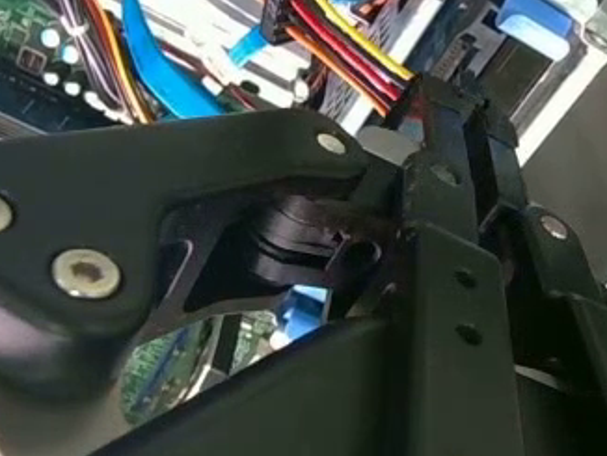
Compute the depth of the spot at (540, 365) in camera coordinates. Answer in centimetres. 9.9 centimetres
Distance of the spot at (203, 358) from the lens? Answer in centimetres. 34.8 centimetres
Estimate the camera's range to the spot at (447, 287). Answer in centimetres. 8.7 centimetres
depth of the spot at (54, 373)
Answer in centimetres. 7.2 centimetres
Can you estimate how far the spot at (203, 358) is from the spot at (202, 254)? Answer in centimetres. 25.6 centimetres
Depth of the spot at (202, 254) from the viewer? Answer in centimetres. 10.0 centimetres
